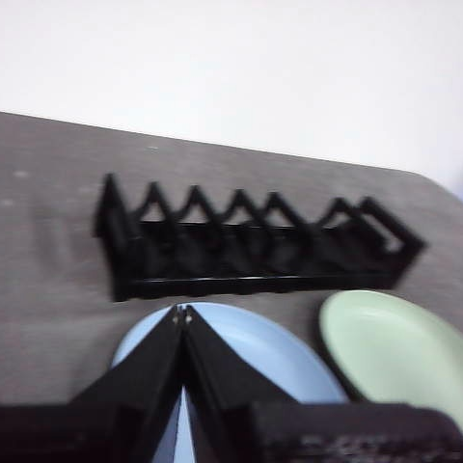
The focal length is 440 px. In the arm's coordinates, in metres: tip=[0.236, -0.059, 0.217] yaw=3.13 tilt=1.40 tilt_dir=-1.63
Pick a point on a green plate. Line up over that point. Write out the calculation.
Green plate: at (406, 353)
Where the gripper would land: below the picture
Error right in the picture ≈ 0.316 m
Error up in the picture ≈ 0.253 m
Picture right, in the arm's axes = (cos(yaw), sin(yaw)) = (cos(3.13), sin(3.13)) = (-1.000, 0.012)
Picture up, in the arm's axes = (-sin(yaw), cos(yaw)) = (-0.012, -1.000)
Move = error right × picture right + error up × picture up = 0.316 × (-1.000, 0.012) + 0.253 × (-0.012, -1.000) = (-0.319, -0.249) m
New position = tip + move = (0.236, -0.059) + (-0.319, -0.249) = (-0.083, -0.308) m
Distance to move = √((-0.319)² + (-0.249)²) = 0.405 m
Already lined up (within 0.02 m)? 0.405 ≥ 0.02, so no
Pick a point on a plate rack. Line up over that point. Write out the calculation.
Plate rack: at (252, 252)
Where the gripper would land: below the picture
Error right in the picture ≈ 0.136 m
Error up in the picture ≈ 0.340 m
Picture right, in the arm's axes = (cos(yaw), sin(yaw)) = (cos(3.13), sin(3.13)) = (-1.000, 0.012)
Picture up, in the arm's axes = (-sin(yaw), cos(yaw)) = (-0.012, -1.000)
Move = error right × picture right + error up × picture up = 0.136 × (-1.000, 0.012) + 0.340 × (-0.012, -1.000) = (-0.140, -0.338) m
New position = tip + move = (0.236, -0.059) + (-0.140, -0.338) = (0.096, -0.397) m
Distance to move = √((-0.140)² + (-0.338)²) = 0.366 m
Already lined up (within 0.02 m)? 0.366 ≥ 0.02, so no
